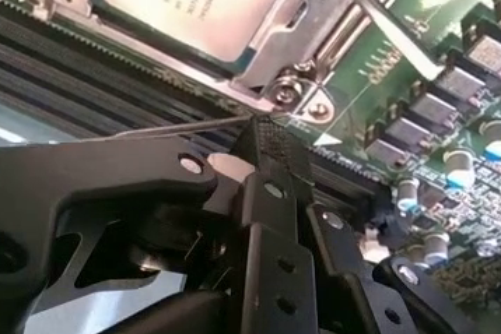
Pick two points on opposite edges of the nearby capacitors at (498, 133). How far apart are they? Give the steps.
Real span ~ 1.1 cm
Endpoints: (498, 119), (498, 160)
Span in pixels = 160 - 119 = 41 px
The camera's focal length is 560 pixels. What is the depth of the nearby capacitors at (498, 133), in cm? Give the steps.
Depth = focal length * real span / span in pixels = 560 * 1.1 / 41 = 15.0 cm
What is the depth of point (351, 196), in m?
0.181
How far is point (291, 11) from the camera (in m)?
0.129
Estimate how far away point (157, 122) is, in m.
0.173
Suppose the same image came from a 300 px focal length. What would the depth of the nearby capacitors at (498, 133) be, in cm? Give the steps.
Depth = focal length * real span / span in pixels = 300 * 1.1 / 41 = 8.0 cm
